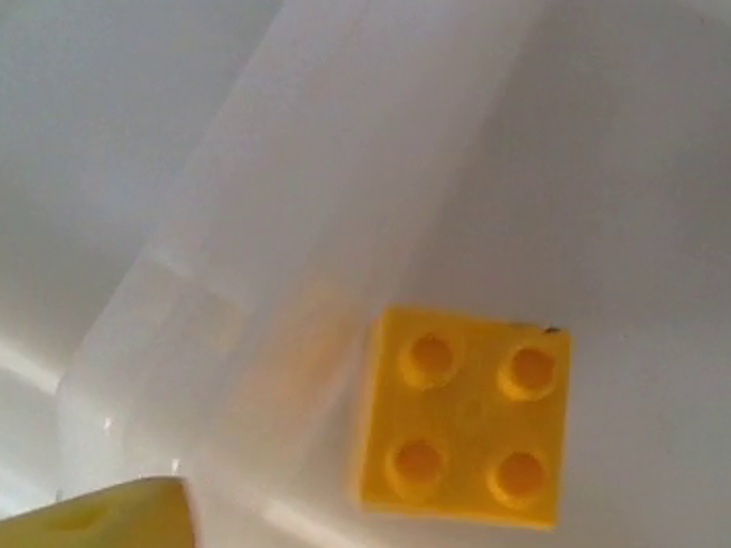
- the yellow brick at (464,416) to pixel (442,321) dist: 1.7 centimetres
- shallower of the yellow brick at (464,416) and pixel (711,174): the yellow brick at (464,416)
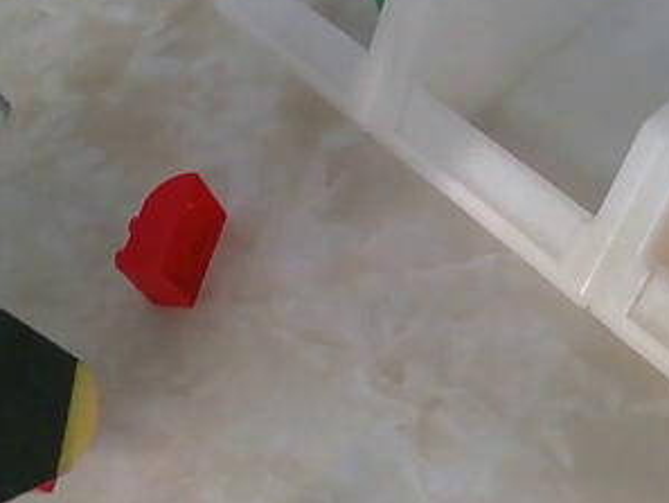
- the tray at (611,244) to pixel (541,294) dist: 5.7 centimetres
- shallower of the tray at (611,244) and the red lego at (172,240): the tray
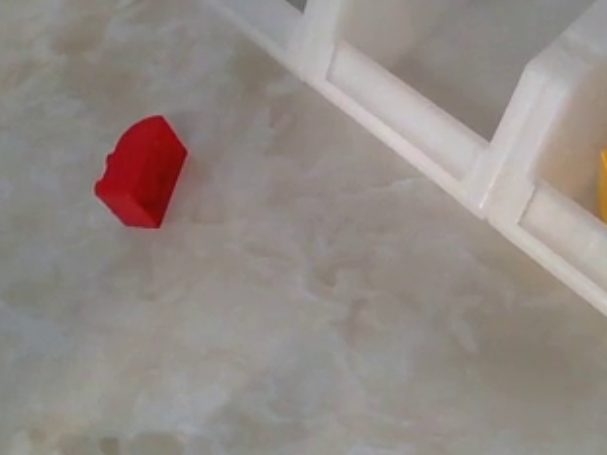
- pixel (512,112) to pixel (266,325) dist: 14.2 centimetres
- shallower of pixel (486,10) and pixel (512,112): pixel (512,112)
